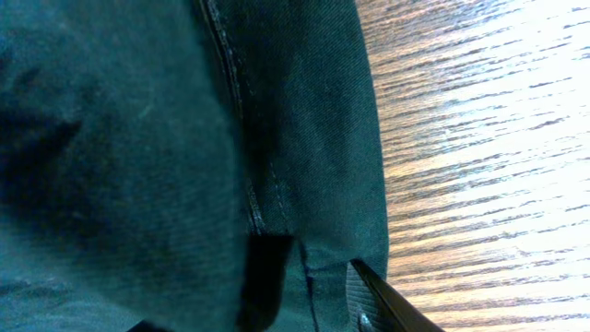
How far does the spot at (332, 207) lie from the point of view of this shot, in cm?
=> It's about 8.3 centimeters away.
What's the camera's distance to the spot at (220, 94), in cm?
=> I'd say 7.6 centimeters.
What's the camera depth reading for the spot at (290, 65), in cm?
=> Close to 7.0 centimeters.
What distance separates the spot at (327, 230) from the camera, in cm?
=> Roughly 8.6 centimeters.
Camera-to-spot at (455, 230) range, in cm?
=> 8.3 centimeters or so.
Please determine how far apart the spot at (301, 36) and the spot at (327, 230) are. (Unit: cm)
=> Straight line: 5.2 centimeters.
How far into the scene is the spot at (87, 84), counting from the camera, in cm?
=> 7.9 centimeters.
